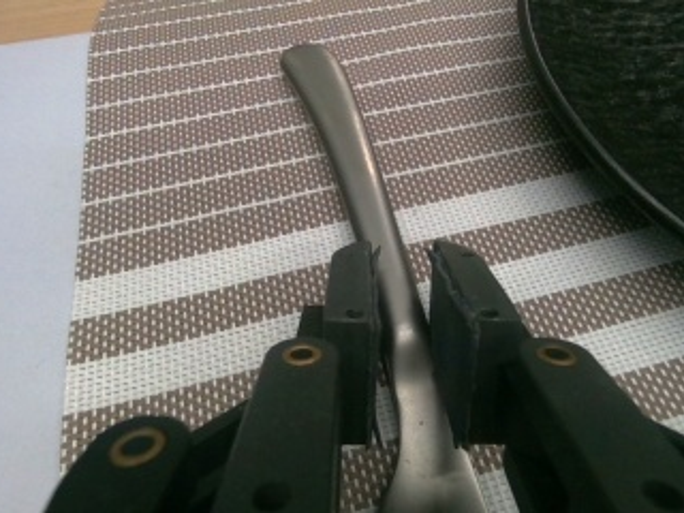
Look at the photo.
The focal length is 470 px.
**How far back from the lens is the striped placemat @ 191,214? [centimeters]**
12.8

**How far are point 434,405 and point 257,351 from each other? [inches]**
1.7

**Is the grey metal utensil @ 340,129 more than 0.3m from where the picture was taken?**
no

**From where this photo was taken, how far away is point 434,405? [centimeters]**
8.6

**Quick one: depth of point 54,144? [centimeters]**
14.4

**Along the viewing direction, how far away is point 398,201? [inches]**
5.0

